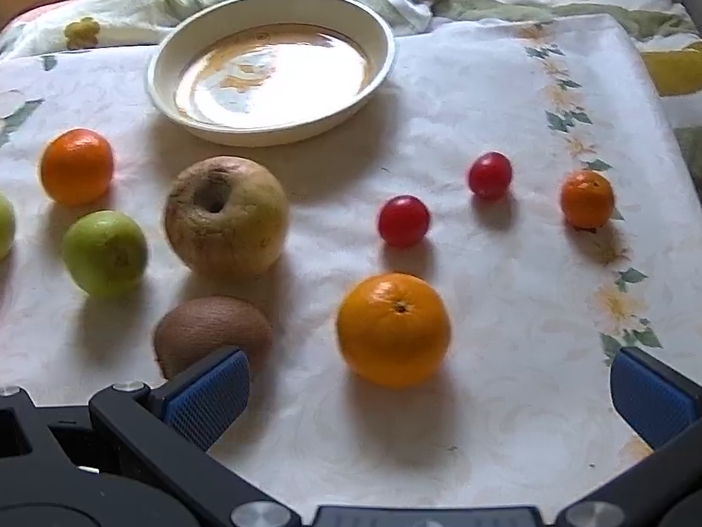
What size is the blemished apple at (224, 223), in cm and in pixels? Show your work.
Real span: about 6.6 cm
Opposite edges: (217, 279), (234, 157)
Apparent span = sqrt((234 - 217)^2 + (279 - 157)^2) = 123 px
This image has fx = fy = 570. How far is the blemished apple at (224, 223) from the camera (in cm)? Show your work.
Depth = focal length * real span / apparent span = 570 * 6.6 / 123 = 30.6 cm
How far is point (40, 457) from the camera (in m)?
0.061
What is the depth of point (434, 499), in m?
0.245
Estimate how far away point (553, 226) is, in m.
0.361
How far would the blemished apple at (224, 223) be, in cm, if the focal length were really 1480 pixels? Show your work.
Depth = focal length * real span / apparent span = 1480 * 6.6 / 123 = 79.4 cm
